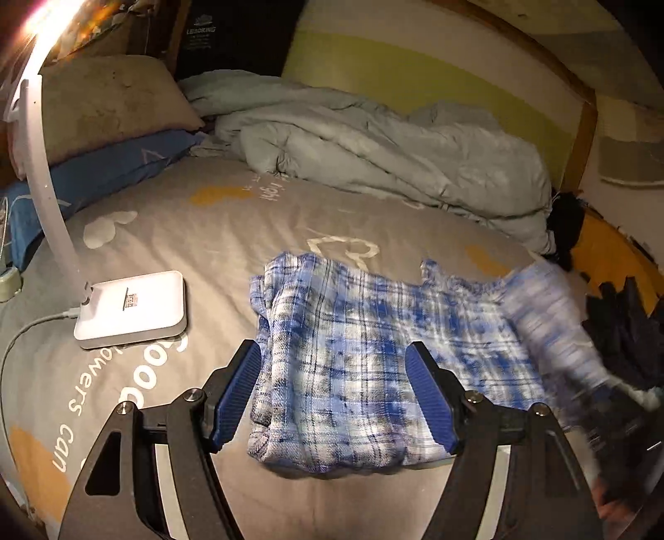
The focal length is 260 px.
Operator: Estimate how far from the lens the crumpled pale duvet at column 373, row 153 is. I need it in mm.
Robot: 579 mm
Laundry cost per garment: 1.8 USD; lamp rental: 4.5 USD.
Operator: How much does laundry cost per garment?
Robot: 1.8 USD
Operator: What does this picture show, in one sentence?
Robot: It shows a gripper's view of a plaid garment being handled on a bed, with a lit lamp to the left and a rumpled duvet behind.
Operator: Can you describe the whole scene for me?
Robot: A blue and white plaid garment lies partly folded on a bed with a printed grey sheet, with the two jaws of a gripper in front of it. A lit lamp with a white base stands on the left near some pillows, and a crumpled pale duvet is pushed to the back. Some dark and orange fabric is at the right, where part of the view is blurred by motion.
Operator: i need the depth for the grey printed bedsheet at column 207, row 232
I need it in mm.
Robot: 349 mm
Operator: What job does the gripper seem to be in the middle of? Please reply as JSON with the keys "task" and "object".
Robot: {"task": "folding a garment", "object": "blue and white plaid cloth"}
